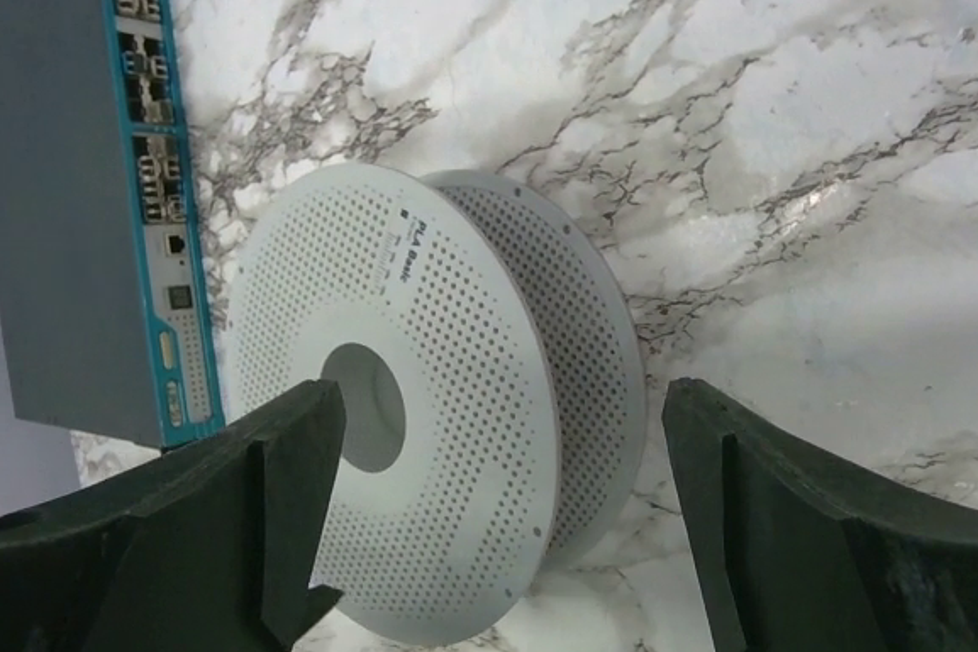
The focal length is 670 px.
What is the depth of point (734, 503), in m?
0.103
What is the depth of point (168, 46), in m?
0.448
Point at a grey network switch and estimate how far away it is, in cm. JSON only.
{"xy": [77, 153], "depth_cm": 46.3}
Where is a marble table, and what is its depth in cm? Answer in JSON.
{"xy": [833, 153], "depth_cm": 21.9}
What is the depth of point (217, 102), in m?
0.429
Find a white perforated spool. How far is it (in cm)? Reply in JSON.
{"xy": [441, 459], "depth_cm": 24.9}
